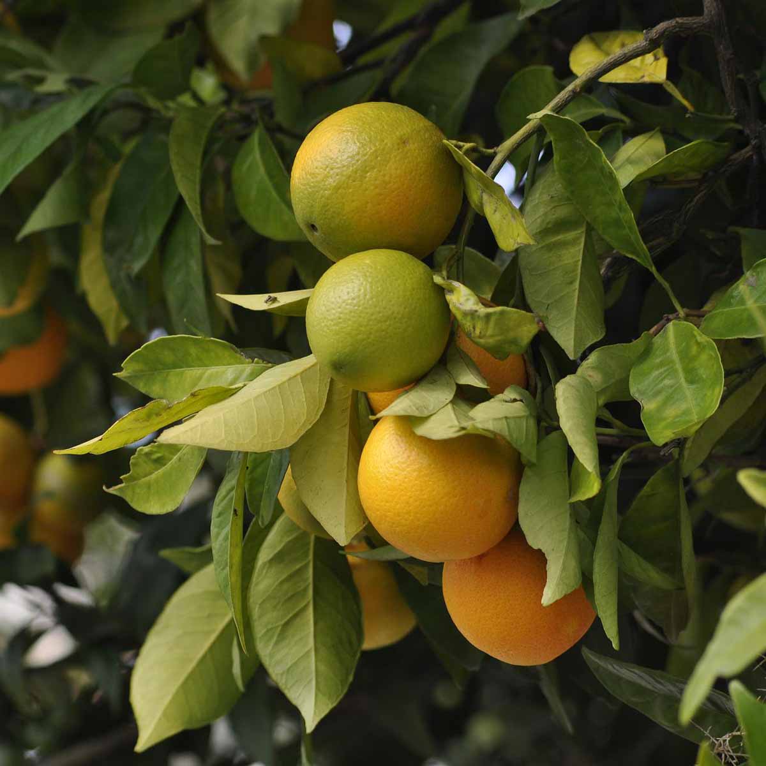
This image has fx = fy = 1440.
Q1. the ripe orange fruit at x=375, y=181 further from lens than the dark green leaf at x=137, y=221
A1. nope

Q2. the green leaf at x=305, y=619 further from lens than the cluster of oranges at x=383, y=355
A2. yep

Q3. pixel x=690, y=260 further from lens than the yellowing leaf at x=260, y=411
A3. yep

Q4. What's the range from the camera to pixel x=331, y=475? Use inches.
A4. It's 23.8 in away.

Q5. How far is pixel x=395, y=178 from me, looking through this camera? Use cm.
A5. Roughly 58.8 cm.

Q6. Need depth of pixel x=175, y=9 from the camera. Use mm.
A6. Roughly 920 mm from the viewpoint.

